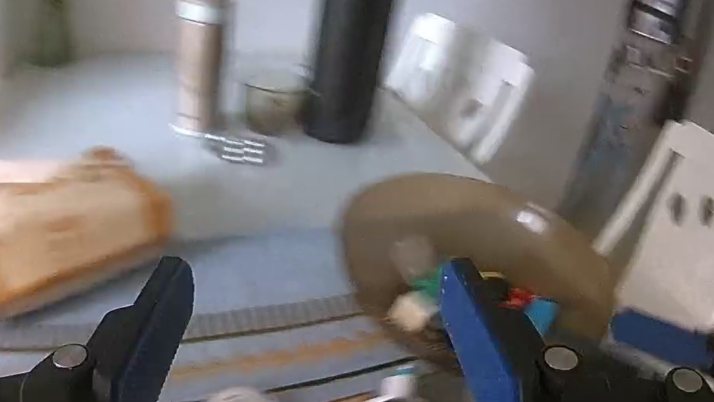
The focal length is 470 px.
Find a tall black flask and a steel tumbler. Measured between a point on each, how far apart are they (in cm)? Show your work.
Tall black flask: pixel (355, 17), depth: about 60.0 cm
Steel tumbler: pixel (200, 62), depth: about 60.5 cm
Difference in the image plane: about 21.5 cm
Depth difference = 60.5 - 60.0 = 0.5 cm
Distance = sqrt(difference in the image plane^2 + depth difference^2) = sqrt(21.5^2 + 0.5^2) = 21.5 cm
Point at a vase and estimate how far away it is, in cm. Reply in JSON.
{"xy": [48, 17], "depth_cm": 79.9}
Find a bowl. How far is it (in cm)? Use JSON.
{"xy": [552, 237], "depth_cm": 42.7}
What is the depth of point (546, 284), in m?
0.413
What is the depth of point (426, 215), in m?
0.479
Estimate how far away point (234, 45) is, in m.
1.017
